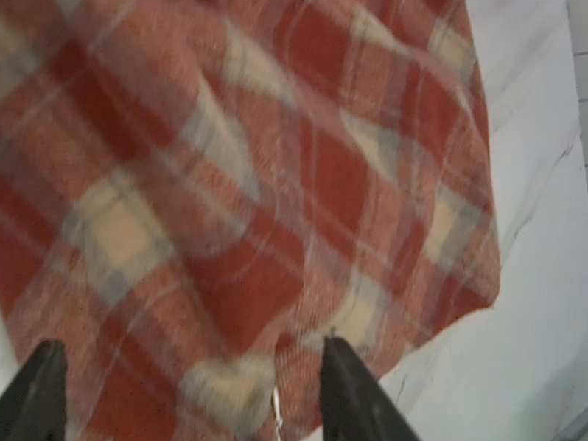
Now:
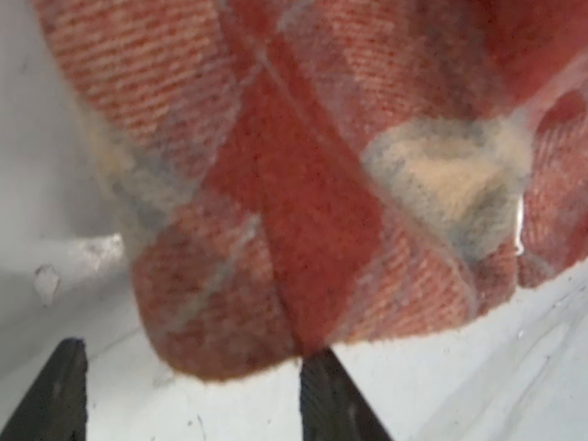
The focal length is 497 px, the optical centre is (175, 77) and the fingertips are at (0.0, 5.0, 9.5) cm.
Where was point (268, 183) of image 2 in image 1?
[116, 420]
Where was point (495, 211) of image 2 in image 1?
[258, 403]
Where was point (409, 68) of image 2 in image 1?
[197, 334]
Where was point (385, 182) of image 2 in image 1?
[194, 397]
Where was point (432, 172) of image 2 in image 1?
[223, 384]
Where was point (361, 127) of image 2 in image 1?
[179, 367]
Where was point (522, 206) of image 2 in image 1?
[278, 396]
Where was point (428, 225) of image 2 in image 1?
[220, 419]
